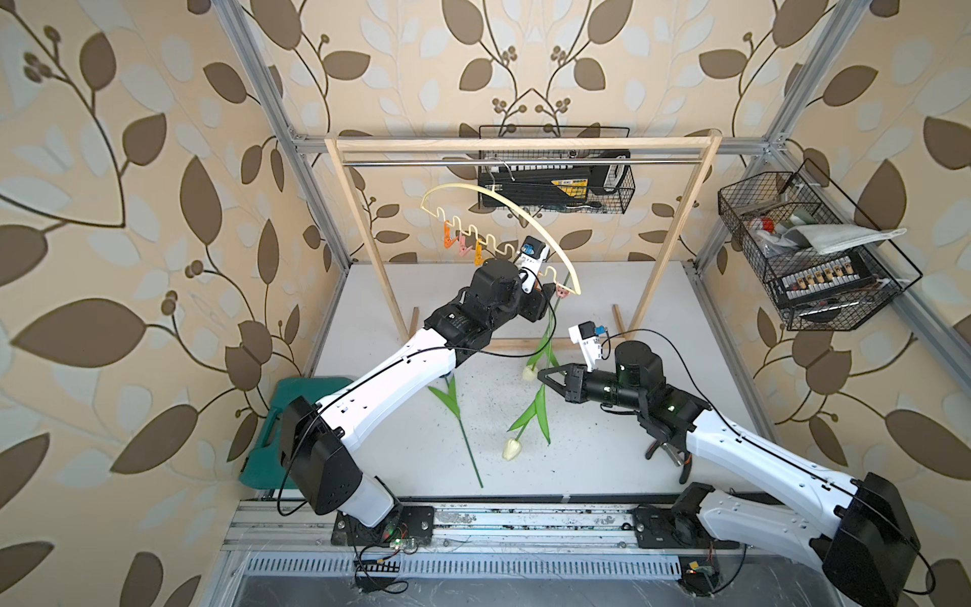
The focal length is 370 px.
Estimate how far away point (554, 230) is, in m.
1.15
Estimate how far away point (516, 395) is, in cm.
94.3
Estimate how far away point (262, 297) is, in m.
0.87
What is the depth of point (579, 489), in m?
0.80
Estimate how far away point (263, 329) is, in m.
0.87
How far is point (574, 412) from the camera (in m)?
0.91
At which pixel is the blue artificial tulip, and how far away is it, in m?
(449, 396), 0.925 m
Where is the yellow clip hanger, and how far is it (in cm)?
(451, 226), 79.6 cm
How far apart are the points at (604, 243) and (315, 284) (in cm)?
88.9
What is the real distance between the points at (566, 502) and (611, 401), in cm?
30.6
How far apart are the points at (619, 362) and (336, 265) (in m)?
1.00
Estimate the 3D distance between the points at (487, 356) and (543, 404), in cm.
25.8
